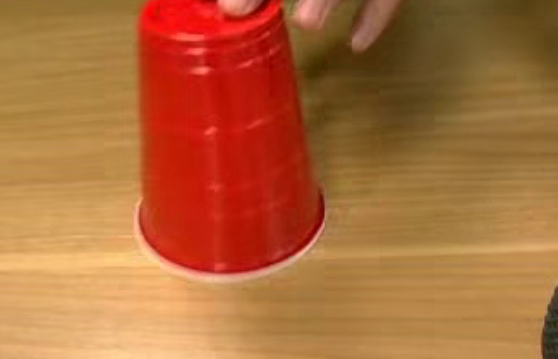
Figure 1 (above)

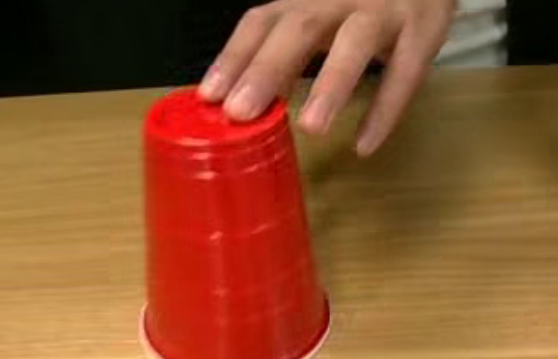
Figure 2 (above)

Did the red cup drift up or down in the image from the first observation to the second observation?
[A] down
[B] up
[A]
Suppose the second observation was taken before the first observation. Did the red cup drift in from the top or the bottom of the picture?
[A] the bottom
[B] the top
[A]
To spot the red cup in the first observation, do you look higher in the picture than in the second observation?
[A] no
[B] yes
[B]
